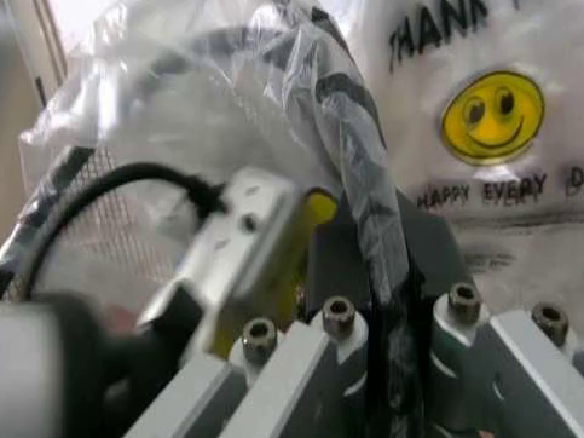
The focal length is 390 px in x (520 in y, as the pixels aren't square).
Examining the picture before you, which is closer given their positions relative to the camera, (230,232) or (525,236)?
(230,232)

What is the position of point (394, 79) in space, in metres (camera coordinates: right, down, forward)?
(0.107, -0.108, 0.395)

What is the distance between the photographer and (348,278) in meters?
0.100

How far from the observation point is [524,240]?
355 mm

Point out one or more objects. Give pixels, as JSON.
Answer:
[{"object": "garbage bag", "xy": [244, 58]}]

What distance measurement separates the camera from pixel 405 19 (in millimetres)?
382

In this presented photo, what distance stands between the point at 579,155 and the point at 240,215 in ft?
0.942

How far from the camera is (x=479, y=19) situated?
0.350m

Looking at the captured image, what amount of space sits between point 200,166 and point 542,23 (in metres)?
0.278

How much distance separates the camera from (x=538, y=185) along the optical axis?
12.92 inches

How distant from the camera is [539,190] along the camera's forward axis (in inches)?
12.92

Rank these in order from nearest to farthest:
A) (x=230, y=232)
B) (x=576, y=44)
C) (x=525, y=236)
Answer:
(x=230, y=232), (x=576, y=44), (x=525, y=236)

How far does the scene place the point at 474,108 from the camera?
1.212ft

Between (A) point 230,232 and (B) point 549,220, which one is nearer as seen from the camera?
(A) point 230,232

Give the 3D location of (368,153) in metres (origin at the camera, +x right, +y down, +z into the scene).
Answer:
(0.022, -0.014, 0.109)

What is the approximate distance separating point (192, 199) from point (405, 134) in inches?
12.25

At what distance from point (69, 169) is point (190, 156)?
58mm

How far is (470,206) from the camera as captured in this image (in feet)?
1.299
